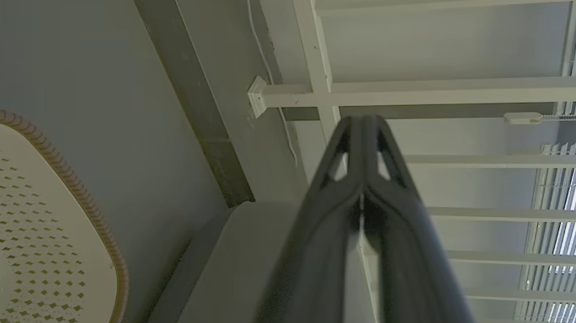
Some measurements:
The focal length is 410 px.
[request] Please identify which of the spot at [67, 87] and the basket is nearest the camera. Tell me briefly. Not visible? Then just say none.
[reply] That's the basket.
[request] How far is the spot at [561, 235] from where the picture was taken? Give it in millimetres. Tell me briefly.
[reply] 1104 mm from the camera.
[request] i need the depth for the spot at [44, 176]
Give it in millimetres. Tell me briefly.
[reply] Close to 416 mm.
